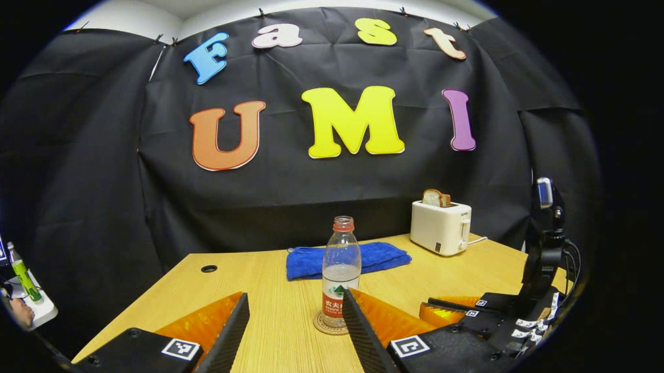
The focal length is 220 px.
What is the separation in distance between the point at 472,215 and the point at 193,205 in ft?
3.42

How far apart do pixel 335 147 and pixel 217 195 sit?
421 millimetres

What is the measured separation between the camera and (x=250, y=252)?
614mm

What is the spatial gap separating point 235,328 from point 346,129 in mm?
664

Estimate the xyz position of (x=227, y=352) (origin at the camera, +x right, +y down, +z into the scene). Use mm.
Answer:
(-47, 90, 61)

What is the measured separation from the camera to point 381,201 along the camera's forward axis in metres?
0.69

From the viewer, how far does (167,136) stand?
583 mm

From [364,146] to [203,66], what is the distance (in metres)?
0.77

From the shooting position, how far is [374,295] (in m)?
0.36

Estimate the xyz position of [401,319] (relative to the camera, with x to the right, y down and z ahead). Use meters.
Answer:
(0.042, 0.080, 0.091)

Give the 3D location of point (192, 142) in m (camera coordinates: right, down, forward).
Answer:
(-0.480, -0.192, 0.612)

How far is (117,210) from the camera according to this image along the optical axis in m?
0.41

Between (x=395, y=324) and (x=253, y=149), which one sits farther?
(x=253, y=149)

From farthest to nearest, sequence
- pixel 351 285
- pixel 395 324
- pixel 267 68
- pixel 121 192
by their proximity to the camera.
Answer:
pixel 267 68
pixel 121 192
pixel 351 285
pixel 395 324

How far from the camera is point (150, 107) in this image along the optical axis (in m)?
0.56

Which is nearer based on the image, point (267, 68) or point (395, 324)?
point (395, 324)

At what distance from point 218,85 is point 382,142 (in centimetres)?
65.1

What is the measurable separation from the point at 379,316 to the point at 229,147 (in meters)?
0.68

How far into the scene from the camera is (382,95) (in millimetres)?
689

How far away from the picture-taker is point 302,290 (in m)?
0.39

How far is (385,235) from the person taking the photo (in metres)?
0.72

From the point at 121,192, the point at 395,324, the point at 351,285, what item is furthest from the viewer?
the point at 121,192

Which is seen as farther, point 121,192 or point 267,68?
point 267,68
